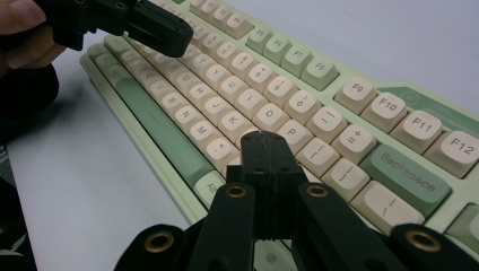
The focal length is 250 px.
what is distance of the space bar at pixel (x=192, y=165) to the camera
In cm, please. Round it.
about 15 centimeters

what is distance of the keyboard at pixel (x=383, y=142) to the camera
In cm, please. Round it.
about 13 centimeters

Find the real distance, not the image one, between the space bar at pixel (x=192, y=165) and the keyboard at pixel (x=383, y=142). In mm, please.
about 108 millimeters

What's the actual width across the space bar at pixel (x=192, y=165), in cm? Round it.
about 2 centimeters

